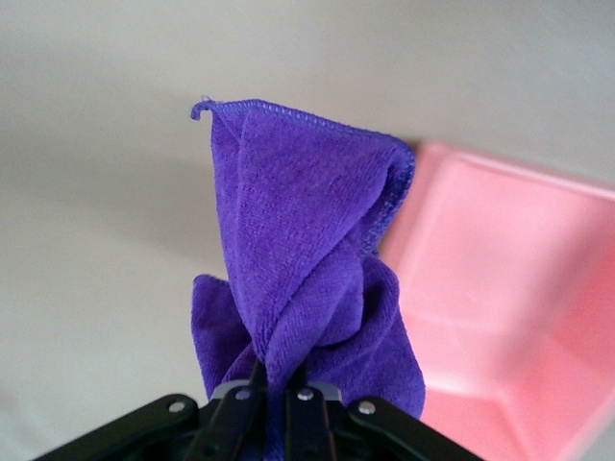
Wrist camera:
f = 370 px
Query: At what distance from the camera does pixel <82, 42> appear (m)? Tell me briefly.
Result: About 0.325 m.
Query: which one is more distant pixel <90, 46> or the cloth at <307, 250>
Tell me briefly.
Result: pixel <90, 46>
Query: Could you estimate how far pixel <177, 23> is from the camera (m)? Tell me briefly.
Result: Approximately 0.315 m.
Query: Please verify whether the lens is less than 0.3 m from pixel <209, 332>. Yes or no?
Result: yes
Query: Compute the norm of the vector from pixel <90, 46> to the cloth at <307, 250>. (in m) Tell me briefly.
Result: Somewhere around 0.322 m.
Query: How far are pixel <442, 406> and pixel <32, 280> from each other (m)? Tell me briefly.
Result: ~0.522 m
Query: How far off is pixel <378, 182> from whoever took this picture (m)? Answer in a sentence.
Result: It's roughly 0.135 m from the lens.
